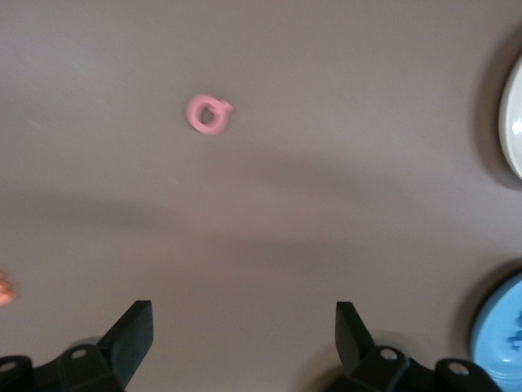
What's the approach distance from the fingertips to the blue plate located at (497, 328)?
Close to 0.231 meters.
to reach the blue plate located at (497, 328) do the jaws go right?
Yes.
